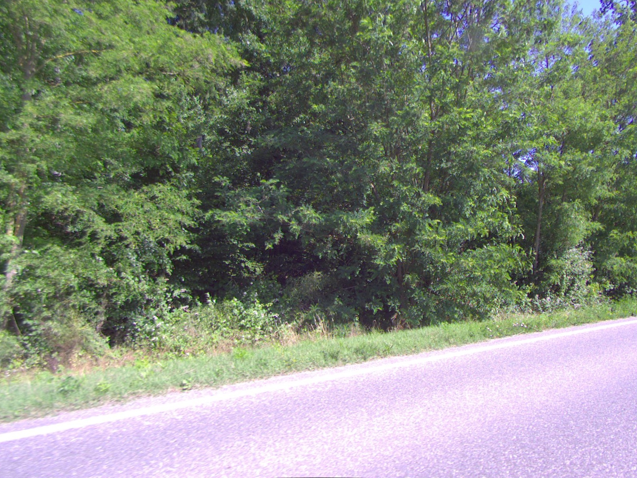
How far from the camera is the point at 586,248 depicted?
15.1 m

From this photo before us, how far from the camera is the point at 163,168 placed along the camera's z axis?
9476 mm

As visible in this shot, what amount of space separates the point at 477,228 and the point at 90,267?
26.6ft

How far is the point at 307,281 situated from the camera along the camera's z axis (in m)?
10.2

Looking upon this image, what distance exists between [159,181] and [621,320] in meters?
10.7

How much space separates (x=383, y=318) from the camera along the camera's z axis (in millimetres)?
12286

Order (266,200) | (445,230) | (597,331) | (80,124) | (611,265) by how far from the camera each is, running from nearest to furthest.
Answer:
(80,124) < (597,331) < (445,230) < (266,200) < (611,265)

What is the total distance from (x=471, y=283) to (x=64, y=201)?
35.8 feet

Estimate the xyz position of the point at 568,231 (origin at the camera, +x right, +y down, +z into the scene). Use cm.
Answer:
(833, -24, 1296)

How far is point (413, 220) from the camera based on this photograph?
9.20 metres

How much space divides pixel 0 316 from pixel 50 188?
2.60m

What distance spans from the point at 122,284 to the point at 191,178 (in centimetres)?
484

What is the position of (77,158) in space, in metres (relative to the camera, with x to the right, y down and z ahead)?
(-4.46, -1.42, 7.30)

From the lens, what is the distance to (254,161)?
13048mm

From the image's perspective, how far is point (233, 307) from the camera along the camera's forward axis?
31.2ft

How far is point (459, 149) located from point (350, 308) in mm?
4483

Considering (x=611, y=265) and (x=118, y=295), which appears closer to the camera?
(x=118, y=295)

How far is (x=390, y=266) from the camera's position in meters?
10.2

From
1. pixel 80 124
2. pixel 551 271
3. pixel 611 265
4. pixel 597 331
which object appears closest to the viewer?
pixel 80 124

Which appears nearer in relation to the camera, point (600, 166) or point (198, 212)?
point (198, 212)

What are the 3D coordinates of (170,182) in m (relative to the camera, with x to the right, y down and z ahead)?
(-3.87, -1.43, 10.34)

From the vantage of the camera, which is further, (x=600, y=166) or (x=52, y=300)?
(x=600, y=166)

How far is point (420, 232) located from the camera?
8.50 meters
